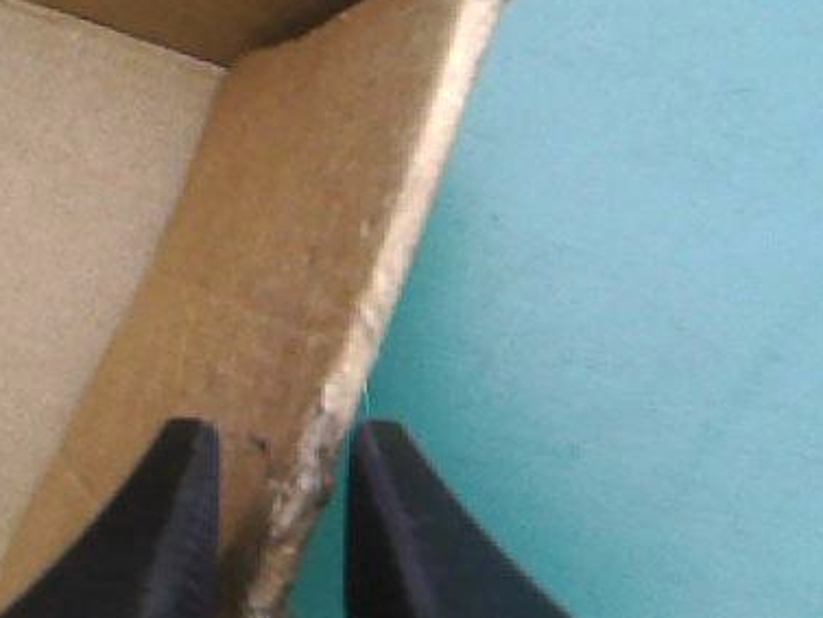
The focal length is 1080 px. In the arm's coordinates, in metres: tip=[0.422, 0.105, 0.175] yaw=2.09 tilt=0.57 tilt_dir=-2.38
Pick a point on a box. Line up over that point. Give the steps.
Box: at (22, 79)
Going straight down, the gripper lands at: (282, 499)
Gap right in the picture ≈ -0.067 m
Gap up in the picture ≈ 0.079 m
Picture right, in the arm's axes = (cos(yaw), sin(yaw)) = (cos(2.09), sin(2.09)) = (-0.496, 0.868)
Picture up, in the arm's axes = (-sin(yaw), cos(yaw)) = (-0.868, -0.496)
Move = gap right × picture right + gap up × picture up = -0.067 × (-0.496, 0.868) + 0.079 × (-0.868, -0.496) = (-0.035, -0.097) m
Goal = tip + move = (0.422, 0.105) + (-0.035, -0.097) = (0.387, 0.008) m
Length of the move = √((-0.035)² + (-0.097)²) = 0.103 m
Lined up already (within 0.02 m)? 0.103 ≥ 0.02, so no
